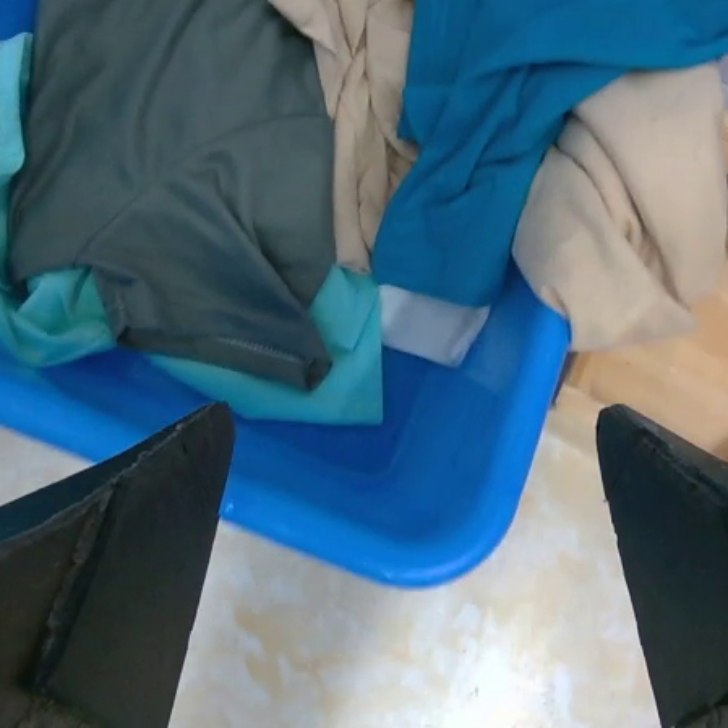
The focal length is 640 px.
Input: Give the straight-line distance between the blue bin @ (406, 501) and the tool tip.
1: 2.9 in 2: 28.6 in 3: 13.3 in 4: 6.2 in
Output: 4
